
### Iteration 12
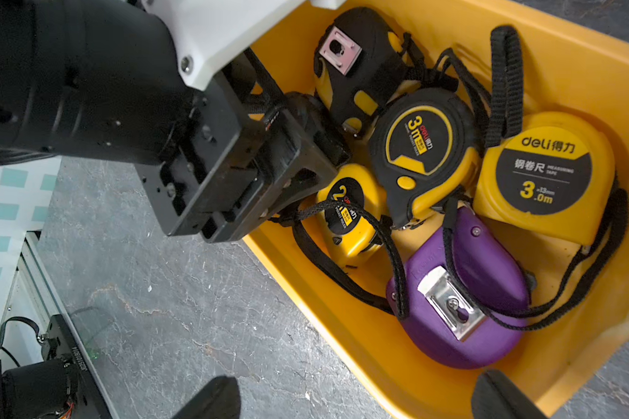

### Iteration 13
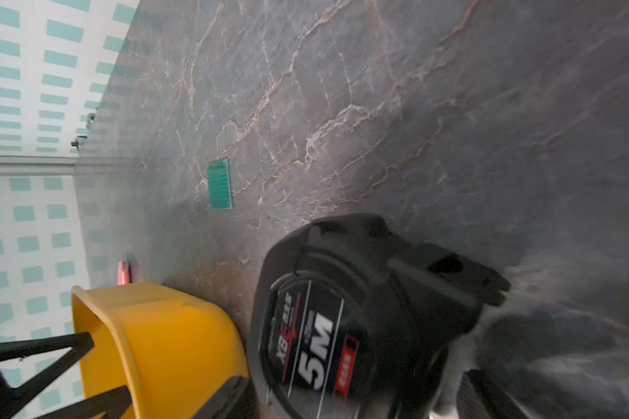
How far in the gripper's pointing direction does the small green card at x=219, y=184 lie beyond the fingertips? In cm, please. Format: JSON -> {"answer_cm": 13.7}
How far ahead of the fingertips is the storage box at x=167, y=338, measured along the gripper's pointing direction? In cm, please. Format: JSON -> {"answer_cm": 7.1}
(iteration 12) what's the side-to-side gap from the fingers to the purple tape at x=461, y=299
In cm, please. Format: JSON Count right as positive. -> {"right_cm": 5.3}
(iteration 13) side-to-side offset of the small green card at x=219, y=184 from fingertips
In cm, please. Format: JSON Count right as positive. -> {"right_cm": -9.4}
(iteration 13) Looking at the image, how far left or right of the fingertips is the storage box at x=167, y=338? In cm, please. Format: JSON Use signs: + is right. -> {"right_cm": -11.0}
